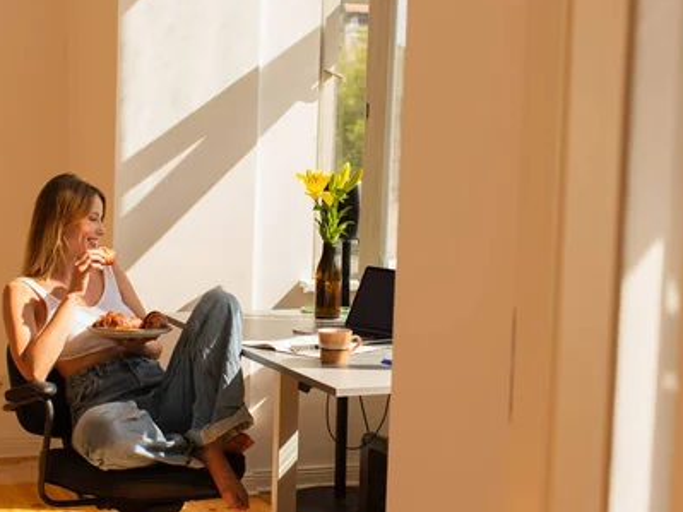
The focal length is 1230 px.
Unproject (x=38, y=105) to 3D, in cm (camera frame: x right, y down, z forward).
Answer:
(-122, -60, 492)

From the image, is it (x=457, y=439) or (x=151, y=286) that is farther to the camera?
(x=151, y=286)

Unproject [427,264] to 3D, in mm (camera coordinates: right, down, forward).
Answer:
(153, 15, 2208)

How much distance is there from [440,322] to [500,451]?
0.95ft

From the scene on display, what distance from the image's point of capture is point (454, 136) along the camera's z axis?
212 cm

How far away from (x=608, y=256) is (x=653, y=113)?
0.21 m

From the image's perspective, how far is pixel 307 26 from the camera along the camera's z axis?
4796mm

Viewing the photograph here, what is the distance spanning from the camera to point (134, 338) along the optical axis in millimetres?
3410

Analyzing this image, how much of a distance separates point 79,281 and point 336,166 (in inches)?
70.0

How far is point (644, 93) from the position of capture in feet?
5.71

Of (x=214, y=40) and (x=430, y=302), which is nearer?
(x=430, y=302)

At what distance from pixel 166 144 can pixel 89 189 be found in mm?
1023

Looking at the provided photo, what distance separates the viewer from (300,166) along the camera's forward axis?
4809mm

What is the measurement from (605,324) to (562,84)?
343 mm

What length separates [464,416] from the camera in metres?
2.08

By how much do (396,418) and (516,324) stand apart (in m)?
0.55

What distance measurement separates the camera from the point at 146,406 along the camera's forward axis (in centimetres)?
342

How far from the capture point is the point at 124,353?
349cm

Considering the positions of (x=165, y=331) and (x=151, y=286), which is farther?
(x=151, y=286)

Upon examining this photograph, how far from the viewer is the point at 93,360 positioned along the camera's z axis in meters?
3.41

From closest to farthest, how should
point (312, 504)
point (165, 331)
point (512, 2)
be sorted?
1. point (512, 2)
2. point (165, 331)
3. point (312, 504)

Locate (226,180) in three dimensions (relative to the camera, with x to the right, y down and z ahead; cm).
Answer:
(-43, -28, 463)

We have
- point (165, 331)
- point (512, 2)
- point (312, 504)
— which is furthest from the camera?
point (312, 504)
